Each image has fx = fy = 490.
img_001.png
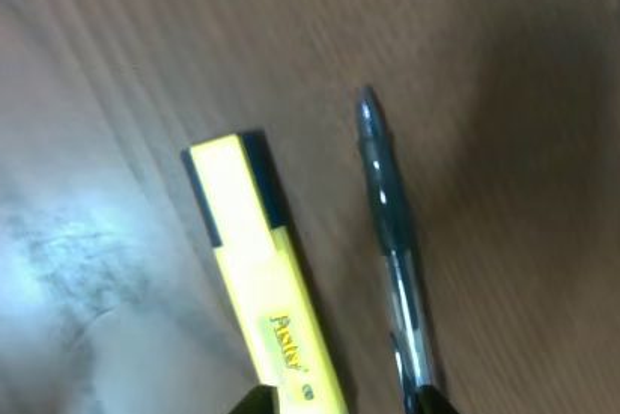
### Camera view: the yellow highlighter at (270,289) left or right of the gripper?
Left.

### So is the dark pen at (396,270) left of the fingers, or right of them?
Right.

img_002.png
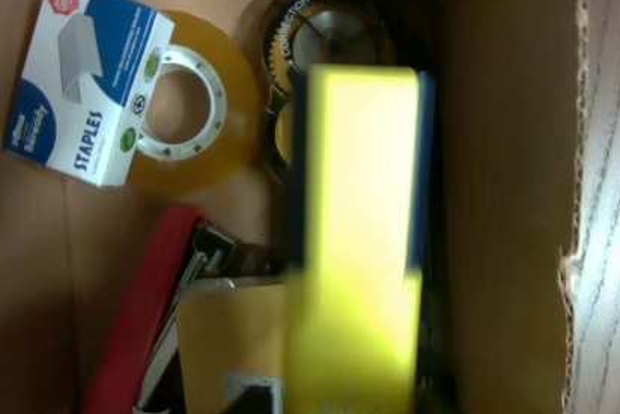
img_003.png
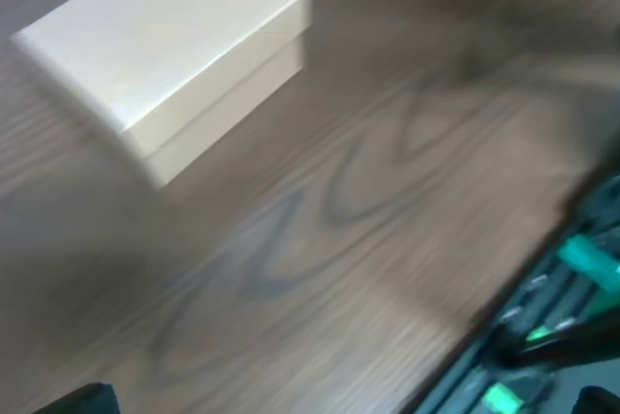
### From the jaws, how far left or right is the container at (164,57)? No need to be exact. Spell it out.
Left five inches.

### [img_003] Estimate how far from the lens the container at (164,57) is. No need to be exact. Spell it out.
Fifteen inches.

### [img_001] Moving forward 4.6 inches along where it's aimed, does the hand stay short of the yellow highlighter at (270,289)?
No.

